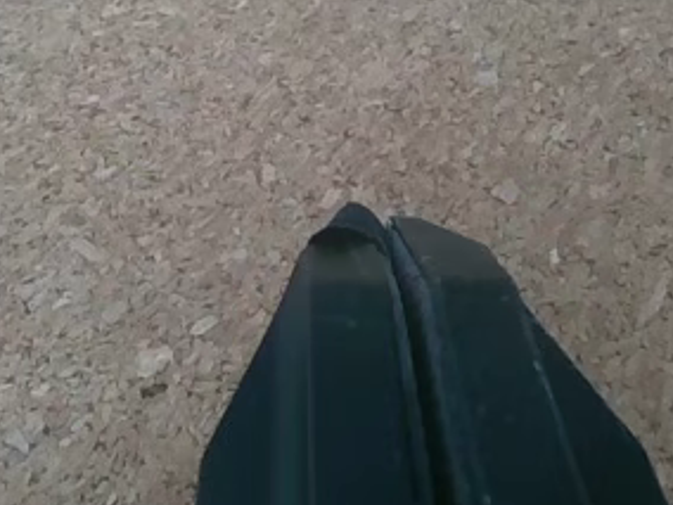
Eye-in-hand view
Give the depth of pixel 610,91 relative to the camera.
12.8 cm

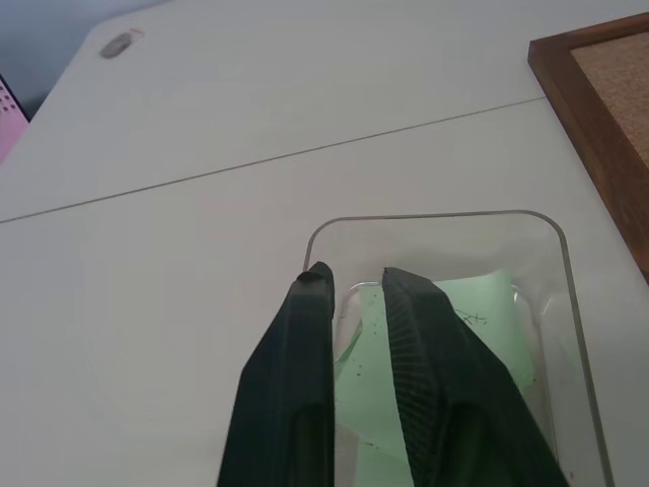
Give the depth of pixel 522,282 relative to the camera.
19.4 cm

